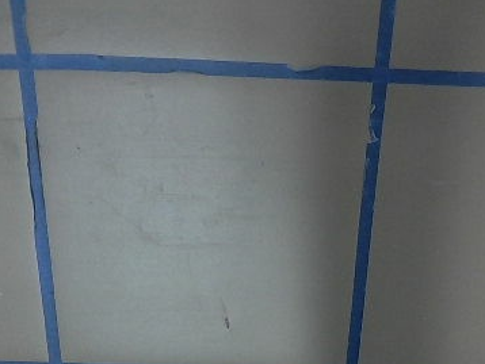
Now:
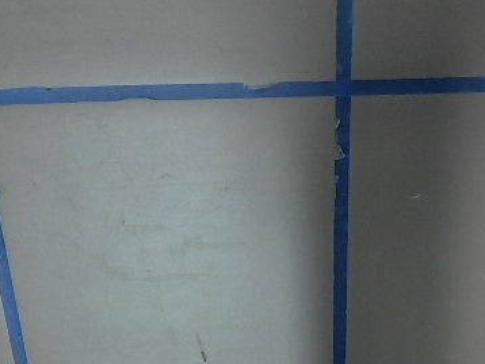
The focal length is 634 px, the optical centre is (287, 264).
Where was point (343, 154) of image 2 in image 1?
[375, 138]
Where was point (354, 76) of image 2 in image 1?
[392, 64]
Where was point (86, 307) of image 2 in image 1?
[118, 270]
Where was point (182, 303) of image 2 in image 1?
[211, 271]
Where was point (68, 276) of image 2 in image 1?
[104, 239]
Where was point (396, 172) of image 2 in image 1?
[423, 158]
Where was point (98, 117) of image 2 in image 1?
[146, 87]
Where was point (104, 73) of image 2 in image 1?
[156, 46]
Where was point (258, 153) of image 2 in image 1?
[295, 132]
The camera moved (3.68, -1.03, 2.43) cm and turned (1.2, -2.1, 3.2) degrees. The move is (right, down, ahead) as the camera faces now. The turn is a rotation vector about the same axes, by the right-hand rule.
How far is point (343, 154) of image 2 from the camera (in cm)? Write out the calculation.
Same point in image 1: (375, 138)
Lens distortion: small
Corrected for the turn = (375, 138) rotated by (-1.2, 2.1, -3.2) degrees = (392, 146)
Disparity in x = 392 - 343 = 49 px
Pixels from centre = 392 - 287 = 105 px
Depth = (focal length * move right - pixels from centre * move ahead) / disparity = (634 * 3.68 - 105 * 2.43) / 49 = (2333.12 - 255.15) / 49 = 2077.97 / 49 = 42.4 cm
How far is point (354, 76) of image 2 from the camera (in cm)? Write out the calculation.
Same point in image 1: (392, 64)
Lens distortion: small
Corrected for the turn = (392, 64) rotated by (-1.2, 2.1, -3.2) degrees = (404, 71)
Disparity in x = 404 - 354 = 50 px
Pixels from centre = 404 - 287 = 117 px
Depth = (focal length * move right - pixels from centre * move ahead) / disparity = (634 * 3.68 - 117 * 2.43) / 50 = (2333.12 - 284.31) / 50 = 2048.81 / 50 = 41.0 cm
